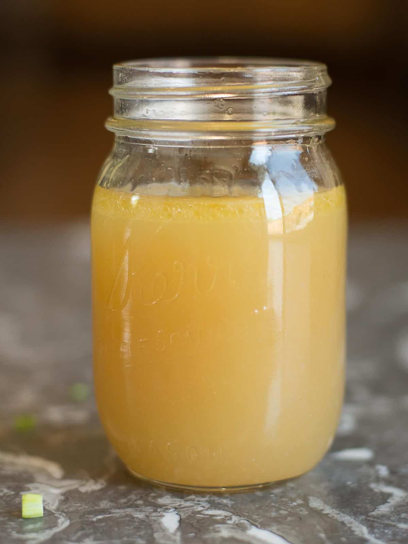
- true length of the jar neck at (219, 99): 6.5 cm
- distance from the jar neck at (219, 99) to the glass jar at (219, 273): 5.3 cm
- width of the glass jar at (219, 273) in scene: 7.7 cm
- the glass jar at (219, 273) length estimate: 13.4 cm
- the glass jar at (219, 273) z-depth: 37.8 cm
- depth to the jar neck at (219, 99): 37.7 cm
